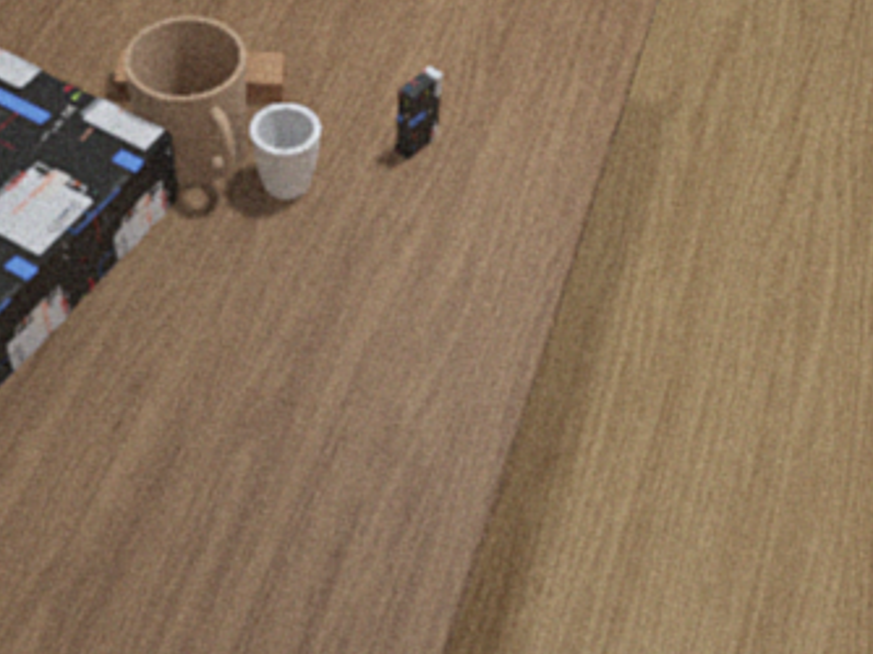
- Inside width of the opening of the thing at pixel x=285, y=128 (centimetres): 4.5
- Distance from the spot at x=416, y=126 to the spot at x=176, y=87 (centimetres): 20.1
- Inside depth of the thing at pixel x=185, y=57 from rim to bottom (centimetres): 9.7
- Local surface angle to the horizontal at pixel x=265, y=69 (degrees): 2
